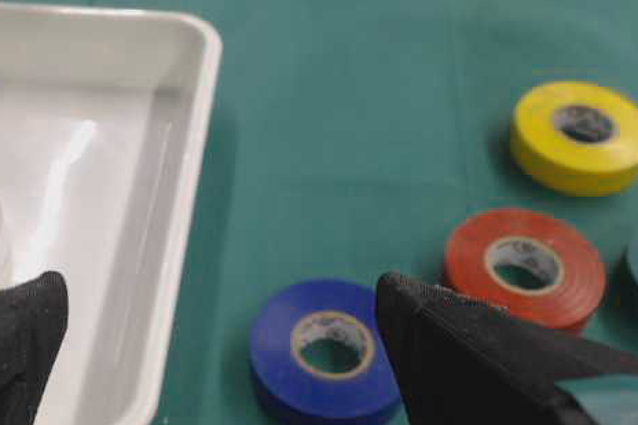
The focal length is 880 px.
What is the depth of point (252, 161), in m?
0.494
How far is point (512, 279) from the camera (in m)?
0.433
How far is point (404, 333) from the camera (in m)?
0.148
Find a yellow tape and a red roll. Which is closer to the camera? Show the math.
Yellow tape: at (583, 139), depth ≈ 50.7 cm
Red roll: at (531, 242), depth ≈ 42.9 cm
Compare the depths: 42.9 < 50.7
Closer to the camera: red roll
